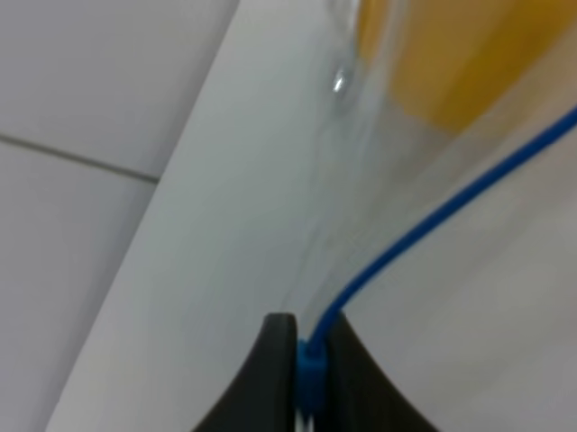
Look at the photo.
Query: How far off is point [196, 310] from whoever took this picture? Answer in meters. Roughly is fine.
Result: In camera coordinates, point [196, 310] has a depth of 0.23 meters.
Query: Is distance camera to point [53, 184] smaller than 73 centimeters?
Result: yes
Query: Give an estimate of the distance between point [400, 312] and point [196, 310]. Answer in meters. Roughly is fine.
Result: Straight-line distance, point [400, 312] to point [196, 310]: 0.10 meters.
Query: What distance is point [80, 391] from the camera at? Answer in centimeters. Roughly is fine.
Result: The camera is separated from point [80, 391] by 31 centimeters.
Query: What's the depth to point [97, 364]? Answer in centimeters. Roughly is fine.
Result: From the viewpoint of this photo, point [97, 364] is 30 centimeters away.
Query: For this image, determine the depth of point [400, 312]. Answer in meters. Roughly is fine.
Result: Along the camera's viewing axis, point [400, 312] is 0.15 meters out.
